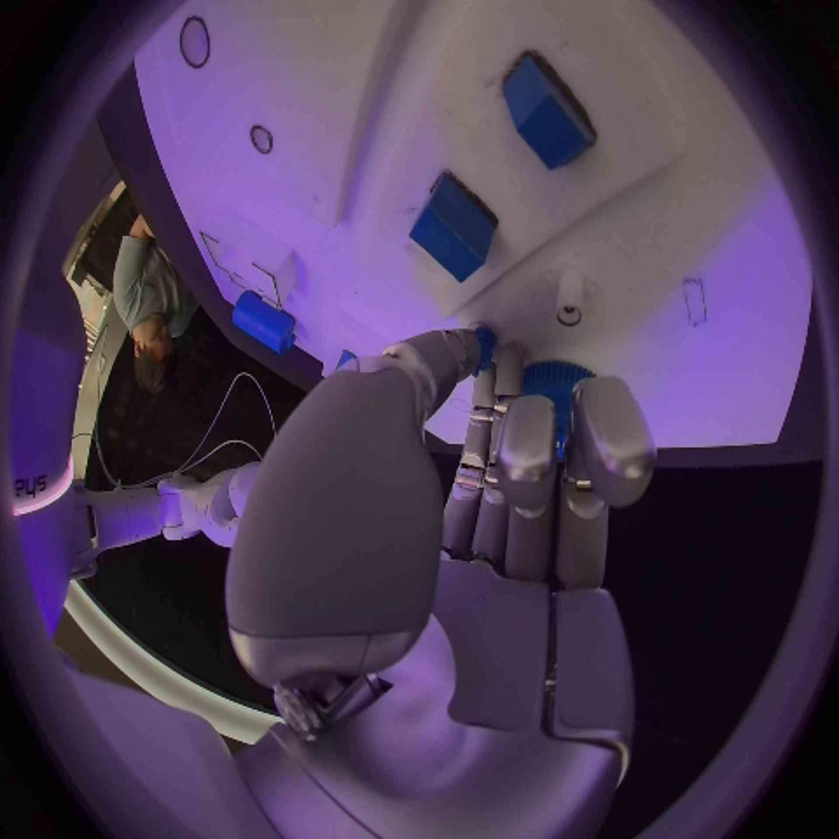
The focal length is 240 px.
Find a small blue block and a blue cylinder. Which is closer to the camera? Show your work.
Small blue block: pixel (455, 228), depth ≈ 5.7 cm
Blue cylinder: pixel (271, 327), depth ≈ 18.5 cm
Comparison: 5.7 < 18.5
Closer: small blue block
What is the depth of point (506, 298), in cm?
9.8
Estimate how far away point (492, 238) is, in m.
0.069
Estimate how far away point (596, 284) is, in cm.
6.9
